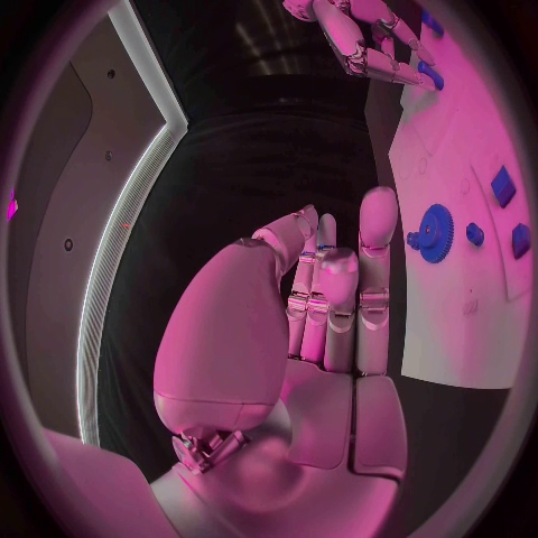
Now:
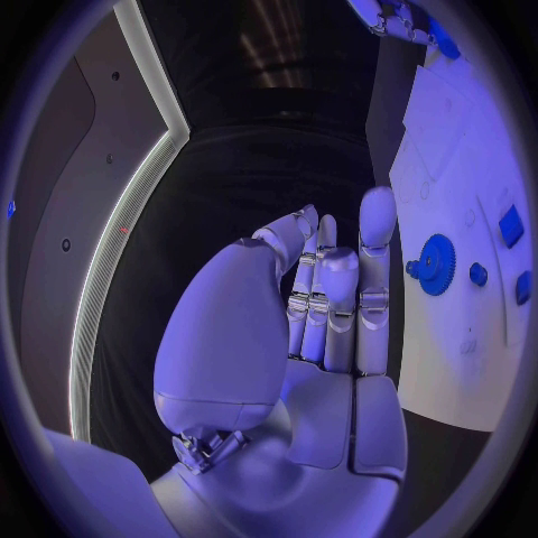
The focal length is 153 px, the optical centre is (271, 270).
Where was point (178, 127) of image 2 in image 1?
[176, 120]
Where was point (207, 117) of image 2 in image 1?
[205, 108]
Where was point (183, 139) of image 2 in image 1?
[181, 131]
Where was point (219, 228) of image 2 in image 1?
[221, 216]
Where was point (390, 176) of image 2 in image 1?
[389, 156]
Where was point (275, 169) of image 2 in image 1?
[274, 156]
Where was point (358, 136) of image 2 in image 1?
[357, 120]
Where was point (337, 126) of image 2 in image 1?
[336, 111]
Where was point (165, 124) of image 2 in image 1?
[163, 118]
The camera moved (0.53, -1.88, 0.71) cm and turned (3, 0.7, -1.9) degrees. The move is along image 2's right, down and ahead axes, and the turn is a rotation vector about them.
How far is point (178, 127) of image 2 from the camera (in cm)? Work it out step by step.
In image 1: (176, 120)
Lens distortion: too large to triangulate
Depth by eye ~ 101.5 cm
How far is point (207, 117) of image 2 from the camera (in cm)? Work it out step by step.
In image 1: (205, 108)
Lens distortion: too large to triangulate
Depth by eye ~ 102.3 cm
